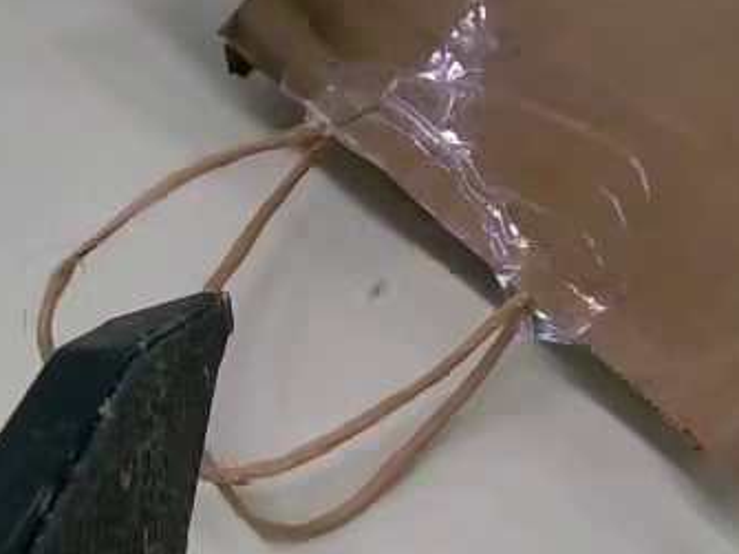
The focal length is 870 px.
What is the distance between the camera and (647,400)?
0.691ft

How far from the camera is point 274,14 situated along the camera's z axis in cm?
26.2

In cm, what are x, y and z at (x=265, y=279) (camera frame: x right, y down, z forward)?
(-2.7, 0.0, 23.7)

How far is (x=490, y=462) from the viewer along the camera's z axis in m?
0.202

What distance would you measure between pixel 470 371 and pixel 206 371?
0.129 meters

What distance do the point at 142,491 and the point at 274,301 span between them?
15.5 cm

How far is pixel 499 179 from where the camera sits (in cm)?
22.4

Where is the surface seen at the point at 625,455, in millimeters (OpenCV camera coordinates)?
(60, 42, 202)

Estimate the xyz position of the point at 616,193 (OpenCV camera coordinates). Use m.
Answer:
(0.061, -0.021, 0.209)

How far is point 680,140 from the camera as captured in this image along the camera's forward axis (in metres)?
0.203

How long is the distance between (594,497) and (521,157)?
0.283 ft

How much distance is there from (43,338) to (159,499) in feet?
0.511

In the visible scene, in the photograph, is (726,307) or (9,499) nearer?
(9,499)

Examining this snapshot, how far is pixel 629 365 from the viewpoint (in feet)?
0.654

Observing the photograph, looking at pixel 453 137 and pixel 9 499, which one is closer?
pixel 9 499

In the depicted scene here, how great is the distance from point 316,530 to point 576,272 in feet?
0.281

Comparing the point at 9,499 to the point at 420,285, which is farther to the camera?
the point at 420,285

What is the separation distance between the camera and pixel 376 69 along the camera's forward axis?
0.249m

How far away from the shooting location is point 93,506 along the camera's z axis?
0.068m

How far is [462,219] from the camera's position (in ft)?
0.739
